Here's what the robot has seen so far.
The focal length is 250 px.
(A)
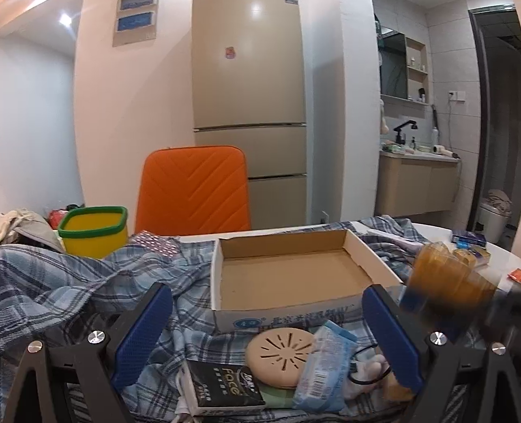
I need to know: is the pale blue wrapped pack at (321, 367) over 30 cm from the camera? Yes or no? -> No.
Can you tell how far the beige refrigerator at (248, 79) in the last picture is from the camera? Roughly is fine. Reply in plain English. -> I'd say 101 cm.
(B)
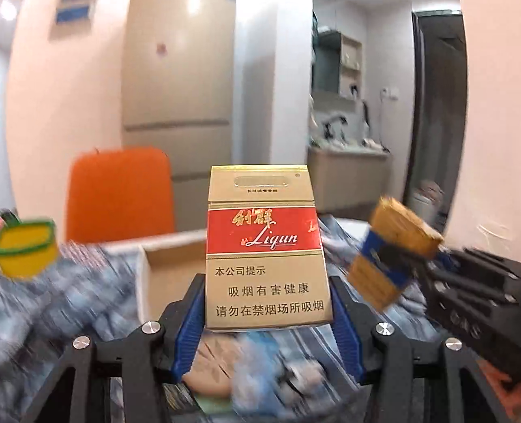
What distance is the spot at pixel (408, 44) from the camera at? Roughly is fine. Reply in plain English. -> Looks like 146 cm.
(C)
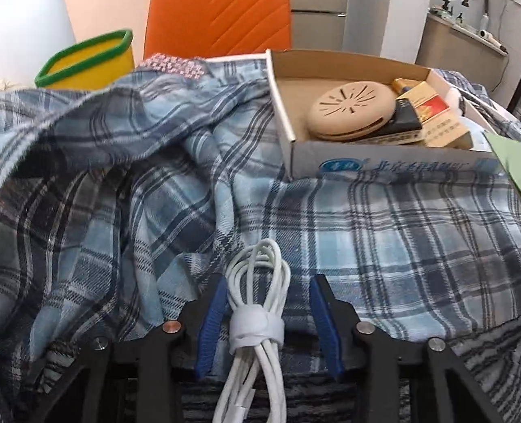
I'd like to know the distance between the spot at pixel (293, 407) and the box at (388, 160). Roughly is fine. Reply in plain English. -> I get 16 cm.
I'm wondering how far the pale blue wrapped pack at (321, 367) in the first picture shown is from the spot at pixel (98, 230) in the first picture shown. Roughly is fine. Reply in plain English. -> Around 38 cm.
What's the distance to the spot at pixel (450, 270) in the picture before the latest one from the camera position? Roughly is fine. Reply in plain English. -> Depth: 15 cm.
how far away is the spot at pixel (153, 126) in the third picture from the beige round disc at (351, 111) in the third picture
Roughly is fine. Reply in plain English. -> I get 15 cm.
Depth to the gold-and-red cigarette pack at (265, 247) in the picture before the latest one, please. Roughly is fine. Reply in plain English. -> It's roughly 12 cm from the lens.
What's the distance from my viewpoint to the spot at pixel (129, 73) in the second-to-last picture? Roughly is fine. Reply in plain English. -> That's 83 cm.
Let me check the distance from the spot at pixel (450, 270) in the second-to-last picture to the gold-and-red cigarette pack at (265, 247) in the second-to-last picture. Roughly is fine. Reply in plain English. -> Straight line: 15 cm.
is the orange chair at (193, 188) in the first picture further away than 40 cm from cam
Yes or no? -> Yes.
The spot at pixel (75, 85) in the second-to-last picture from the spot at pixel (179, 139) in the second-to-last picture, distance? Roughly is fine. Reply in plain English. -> Straight line: 91 cm.
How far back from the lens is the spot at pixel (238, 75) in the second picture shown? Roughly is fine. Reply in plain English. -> It's roughly 154 cm from the lens.
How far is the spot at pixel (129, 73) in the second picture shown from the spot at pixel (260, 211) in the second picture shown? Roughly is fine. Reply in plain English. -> That's roughly 108 cm.
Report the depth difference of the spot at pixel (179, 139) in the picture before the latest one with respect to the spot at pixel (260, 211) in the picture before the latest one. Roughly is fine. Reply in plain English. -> About 91 cm.
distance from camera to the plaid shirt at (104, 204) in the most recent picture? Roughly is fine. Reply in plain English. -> It's 15 cm away.
